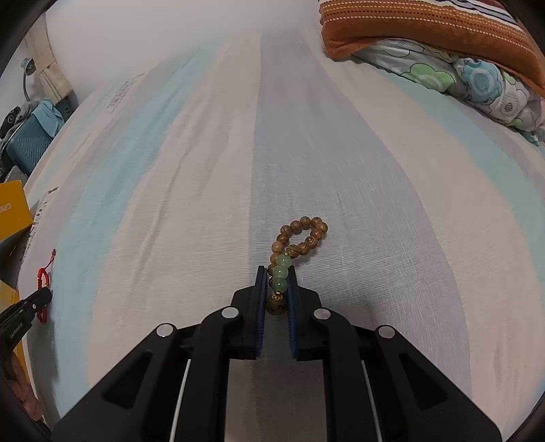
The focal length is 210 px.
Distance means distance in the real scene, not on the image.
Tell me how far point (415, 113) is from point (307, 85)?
0.634 ft

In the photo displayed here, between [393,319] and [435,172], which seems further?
[435,172]

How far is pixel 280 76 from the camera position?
35.5 centimetres

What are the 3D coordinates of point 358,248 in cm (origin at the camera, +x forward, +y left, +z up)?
(13.7, -5.5, -1.8)

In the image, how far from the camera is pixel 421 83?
0.350m

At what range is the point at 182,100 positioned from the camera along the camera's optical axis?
341mm

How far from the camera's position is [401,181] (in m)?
0.169

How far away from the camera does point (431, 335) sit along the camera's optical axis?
0.095 m

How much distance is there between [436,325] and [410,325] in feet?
0.071

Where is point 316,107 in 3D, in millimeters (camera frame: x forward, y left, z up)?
(264, -53, 163)

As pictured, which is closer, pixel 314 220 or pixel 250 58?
pixel 314 220

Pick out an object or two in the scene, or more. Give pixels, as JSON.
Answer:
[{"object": "wooden bead bracelet", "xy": [300, 238]}]

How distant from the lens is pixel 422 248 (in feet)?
0.427

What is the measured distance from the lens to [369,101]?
274mm

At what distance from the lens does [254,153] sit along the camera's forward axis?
8.31 inches

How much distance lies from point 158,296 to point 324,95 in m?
0.345

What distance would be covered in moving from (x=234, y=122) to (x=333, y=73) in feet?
0.909

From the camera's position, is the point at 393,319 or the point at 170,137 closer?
the point at 393,319
